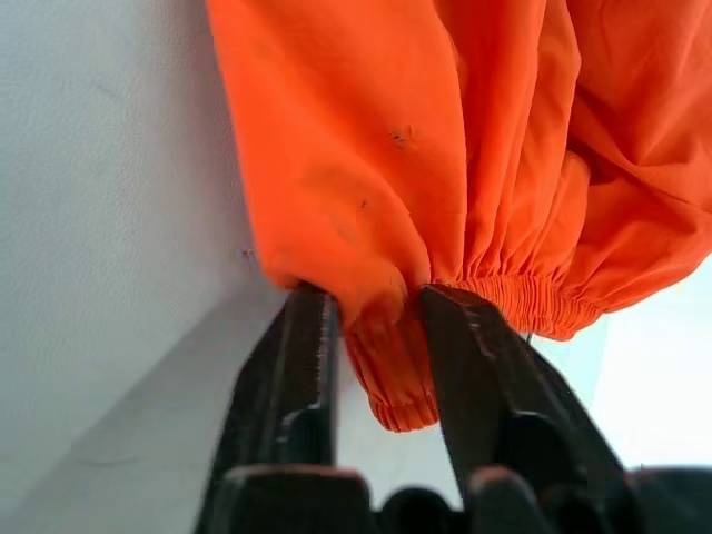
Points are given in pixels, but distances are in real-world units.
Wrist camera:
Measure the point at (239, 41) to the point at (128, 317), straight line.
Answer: 5.6 centimeters.
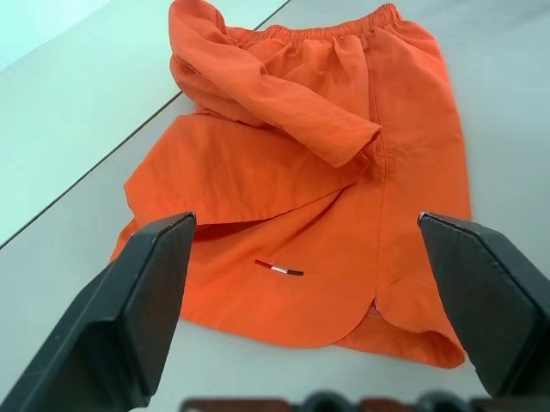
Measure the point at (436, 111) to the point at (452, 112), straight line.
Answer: 1.2 centimeters.
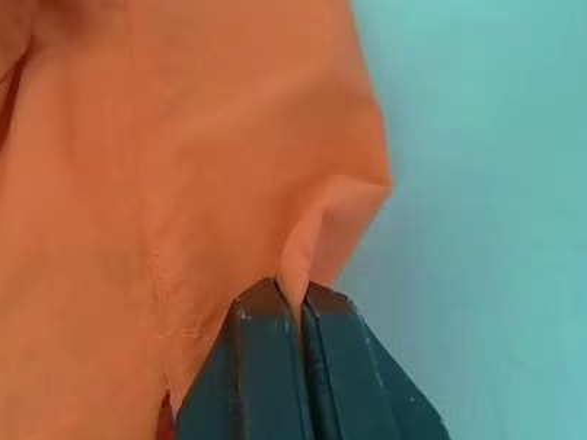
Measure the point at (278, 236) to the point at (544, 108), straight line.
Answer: 7.1 centimeters.
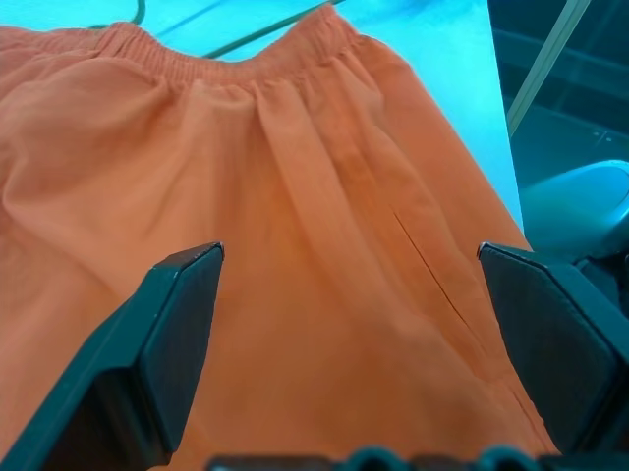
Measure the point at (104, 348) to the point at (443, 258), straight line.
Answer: 11.8 centimeters.
